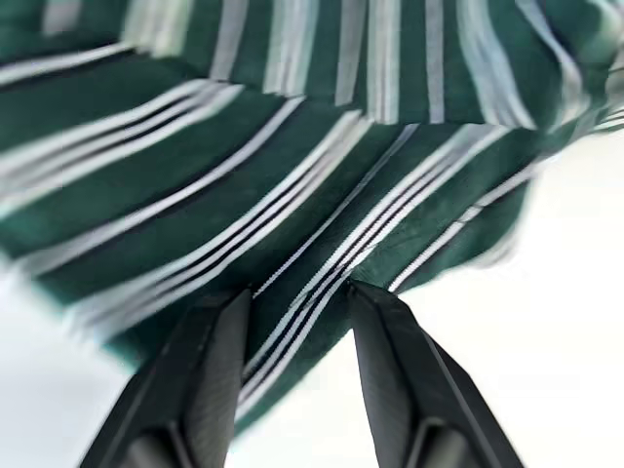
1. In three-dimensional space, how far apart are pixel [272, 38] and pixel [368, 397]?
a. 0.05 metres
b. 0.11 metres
b.
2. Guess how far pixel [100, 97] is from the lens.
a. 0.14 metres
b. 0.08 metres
b.
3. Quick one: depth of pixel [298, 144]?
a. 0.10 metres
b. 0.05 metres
a.
